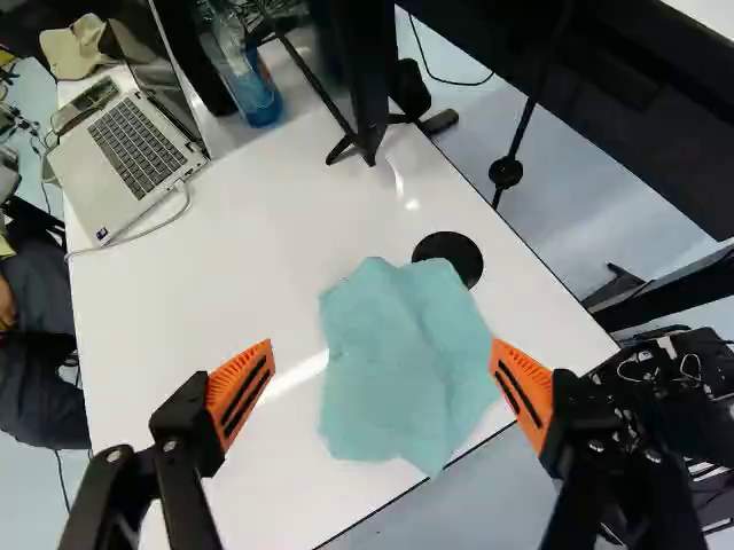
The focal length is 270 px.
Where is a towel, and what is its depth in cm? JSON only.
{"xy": [401, 361], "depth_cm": 27.2}
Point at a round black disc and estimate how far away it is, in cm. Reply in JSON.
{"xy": [450, 257], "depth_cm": 34.6}
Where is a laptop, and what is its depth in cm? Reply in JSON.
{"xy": [133, 148], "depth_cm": 49.6}
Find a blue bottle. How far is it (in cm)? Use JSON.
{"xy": [255, 89], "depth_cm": 42.9}
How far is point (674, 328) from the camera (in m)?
0.897
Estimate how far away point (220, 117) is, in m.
0.504
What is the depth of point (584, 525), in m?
0.078
